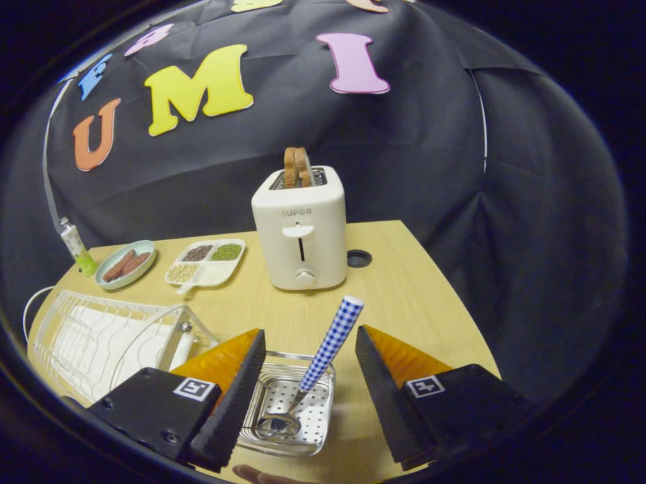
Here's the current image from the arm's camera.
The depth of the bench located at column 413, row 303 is 0.27 metres.
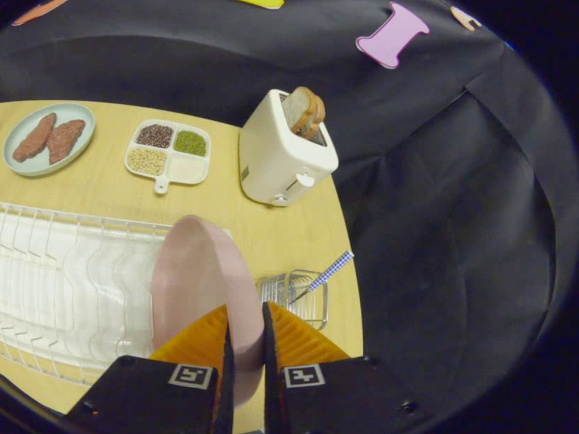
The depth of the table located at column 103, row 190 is 0.28 metres.
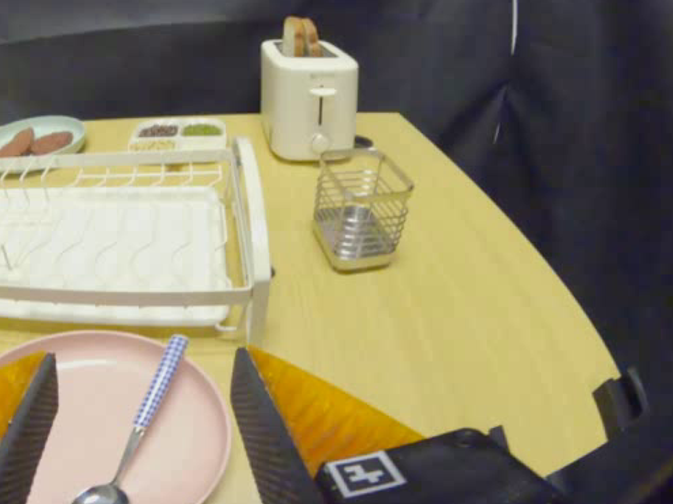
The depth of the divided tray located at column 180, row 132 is 0.66 metres.
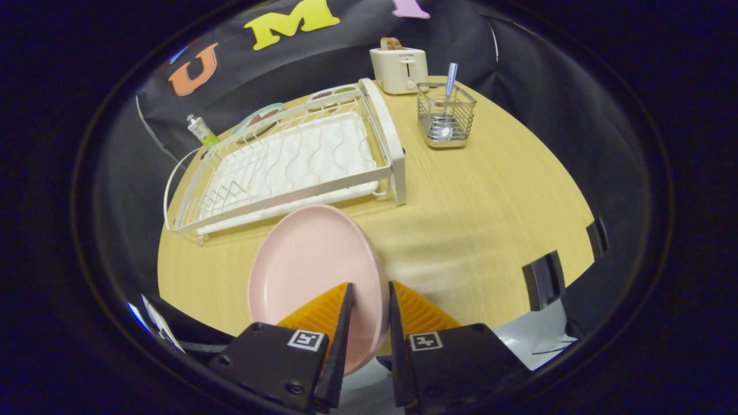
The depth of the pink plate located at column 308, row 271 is 0.17 metres.
